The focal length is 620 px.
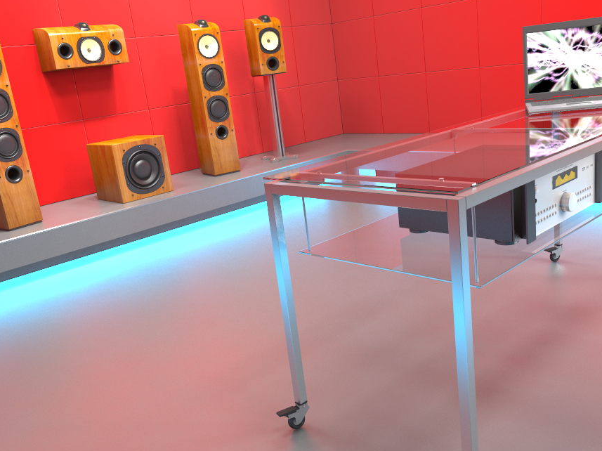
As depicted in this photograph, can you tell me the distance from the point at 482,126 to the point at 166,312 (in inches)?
59.2

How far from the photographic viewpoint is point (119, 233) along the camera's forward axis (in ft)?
11.9

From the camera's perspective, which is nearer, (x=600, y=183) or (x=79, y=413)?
(x=600, y=183)

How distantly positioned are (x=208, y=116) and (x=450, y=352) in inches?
111

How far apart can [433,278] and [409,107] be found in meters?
4.22

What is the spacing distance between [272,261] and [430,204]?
2034mm

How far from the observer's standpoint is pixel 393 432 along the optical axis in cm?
160

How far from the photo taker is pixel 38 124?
4040mm

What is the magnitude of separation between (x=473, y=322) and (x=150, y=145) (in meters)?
2.47

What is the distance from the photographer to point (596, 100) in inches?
82.0

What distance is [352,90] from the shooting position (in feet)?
18.8

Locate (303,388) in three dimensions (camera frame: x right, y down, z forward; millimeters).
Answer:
(6, 435, 1651)

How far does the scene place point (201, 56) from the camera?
166 inches

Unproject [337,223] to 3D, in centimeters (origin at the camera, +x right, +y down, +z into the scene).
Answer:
(22, -1, 372)

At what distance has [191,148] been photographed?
4.83 metres

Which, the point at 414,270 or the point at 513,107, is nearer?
the point at 414,270

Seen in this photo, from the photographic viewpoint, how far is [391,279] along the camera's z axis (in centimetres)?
270

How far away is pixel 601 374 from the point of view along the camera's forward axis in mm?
1741

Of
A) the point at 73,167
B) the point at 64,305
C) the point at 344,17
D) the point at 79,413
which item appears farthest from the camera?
the point at 344,17

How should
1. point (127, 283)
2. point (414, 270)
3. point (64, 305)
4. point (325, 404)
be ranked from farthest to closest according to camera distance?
1. point (127, 283)
2. point (64, 305)
3. point (325, 404)
4. point (414, 270)

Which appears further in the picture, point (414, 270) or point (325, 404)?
point (325, 404)

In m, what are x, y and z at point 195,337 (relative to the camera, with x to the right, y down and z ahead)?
(-0.40, 0.42, 2.35)

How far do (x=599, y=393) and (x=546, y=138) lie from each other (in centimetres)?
70
